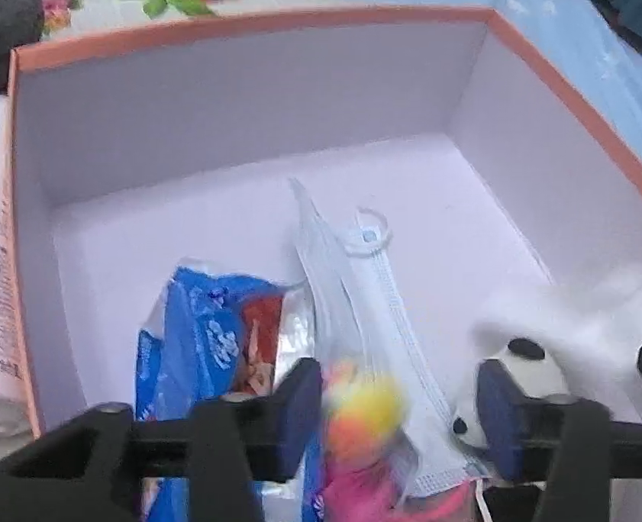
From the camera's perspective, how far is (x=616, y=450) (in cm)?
8.5

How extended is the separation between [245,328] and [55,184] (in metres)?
0.17

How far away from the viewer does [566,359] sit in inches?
9.81

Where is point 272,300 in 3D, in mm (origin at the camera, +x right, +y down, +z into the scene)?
(-22, 17, 254)

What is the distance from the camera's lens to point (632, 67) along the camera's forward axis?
583 millimetres

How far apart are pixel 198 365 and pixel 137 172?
17.9 centimetres

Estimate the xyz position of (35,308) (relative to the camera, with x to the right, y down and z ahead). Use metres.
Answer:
(-0.115, 0.019, 0.207)

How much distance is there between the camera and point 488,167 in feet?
1.31

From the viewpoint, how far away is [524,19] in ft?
1.94

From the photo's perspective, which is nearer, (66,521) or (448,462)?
(66,521)

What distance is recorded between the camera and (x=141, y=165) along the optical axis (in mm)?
342

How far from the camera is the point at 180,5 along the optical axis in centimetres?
43.4

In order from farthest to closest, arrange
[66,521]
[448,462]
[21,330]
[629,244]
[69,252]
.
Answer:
[69,252] > [629,244] > [448,462] > [21,330] > [66,521]

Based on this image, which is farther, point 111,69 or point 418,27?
point 418,27

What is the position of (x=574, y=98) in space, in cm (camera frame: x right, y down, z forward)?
(14.8, -9.7, 30.5)

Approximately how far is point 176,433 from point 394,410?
0.503 feet

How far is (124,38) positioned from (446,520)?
28.6 cm

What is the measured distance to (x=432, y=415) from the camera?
0.968ft

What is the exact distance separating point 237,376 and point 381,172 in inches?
8.63

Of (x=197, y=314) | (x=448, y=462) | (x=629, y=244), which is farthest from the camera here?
(x=629, y=244)

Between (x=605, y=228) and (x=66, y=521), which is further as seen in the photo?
(x=605, y=228)

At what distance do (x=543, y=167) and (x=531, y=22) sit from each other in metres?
0.34

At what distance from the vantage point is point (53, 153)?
30.0 cm
